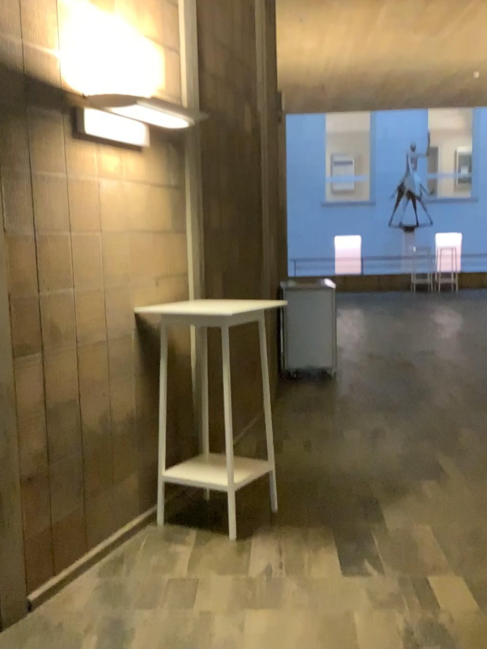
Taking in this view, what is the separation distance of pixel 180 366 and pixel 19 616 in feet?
5.46

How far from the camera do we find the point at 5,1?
296 cm

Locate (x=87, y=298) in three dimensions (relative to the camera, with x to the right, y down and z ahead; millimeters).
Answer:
(-721, -120, 3540)

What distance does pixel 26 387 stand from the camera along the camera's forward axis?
3154mm

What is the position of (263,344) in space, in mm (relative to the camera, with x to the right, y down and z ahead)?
(111, 117, 4347)

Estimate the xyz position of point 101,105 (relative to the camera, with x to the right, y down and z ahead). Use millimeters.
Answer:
(-659, -1021, 3581)

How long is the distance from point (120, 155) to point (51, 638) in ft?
7.23

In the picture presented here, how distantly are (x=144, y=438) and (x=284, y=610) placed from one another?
1339 millimetres

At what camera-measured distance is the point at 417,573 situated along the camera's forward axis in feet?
10.9

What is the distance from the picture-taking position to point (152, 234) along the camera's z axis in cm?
412

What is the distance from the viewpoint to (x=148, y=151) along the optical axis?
4.03 meters

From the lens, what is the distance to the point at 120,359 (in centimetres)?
381

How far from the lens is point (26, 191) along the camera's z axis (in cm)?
312

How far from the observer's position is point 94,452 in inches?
143

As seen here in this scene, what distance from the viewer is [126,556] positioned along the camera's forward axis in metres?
3.65

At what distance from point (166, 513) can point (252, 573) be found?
91 cm
